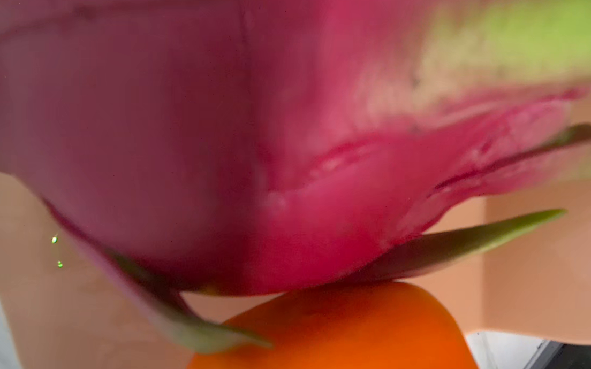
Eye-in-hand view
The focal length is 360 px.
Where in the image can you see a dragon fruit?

(201, 109)

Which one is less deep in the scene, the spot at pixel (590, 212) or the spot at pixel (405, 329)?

spot at pixel (405, 329)

